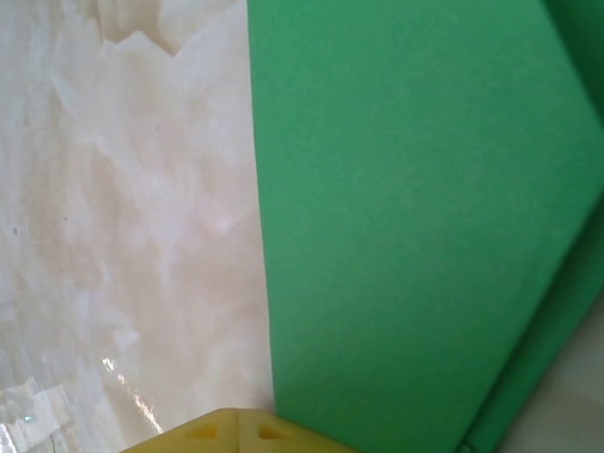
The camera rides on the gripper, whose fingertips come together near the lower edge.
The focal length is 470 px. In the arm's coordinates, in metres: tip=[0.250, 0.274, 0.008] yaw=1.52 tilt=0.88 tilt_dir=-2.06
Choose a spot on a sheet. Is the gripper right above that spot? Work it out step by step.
Sheet: at (407, 203)
Spot straight below the gripper: (250, 430)
Gap right in the picture ≈ 0.034 m
Gap up in the picture ≈ 0.045 m
Picture right, in the arm's axes = (cos(yaw), sin(yaw)) = (cos(1.52), sin(1.52)) = (0.051, 0.999)
Picture up, in the arm's axes = (-sin(yaw), cos(yaw)) = (-0.999, 0.051)
Move = gap right × picture right + gap up × picture up = 0.034 × (0.051, 0.999) + 0.045 × (-0.999, 0.051) = (-0.043, 0.036) m
Target = tip + move = (0.250, 0.274) + (-0.043, 0.036) = (0.207, 0.310) m
Length of the move = √((-0.043)² + 0.036²) = 0.056 m
Lined up (within 0.02 m)? 0.056 ≥ 0.02, so no
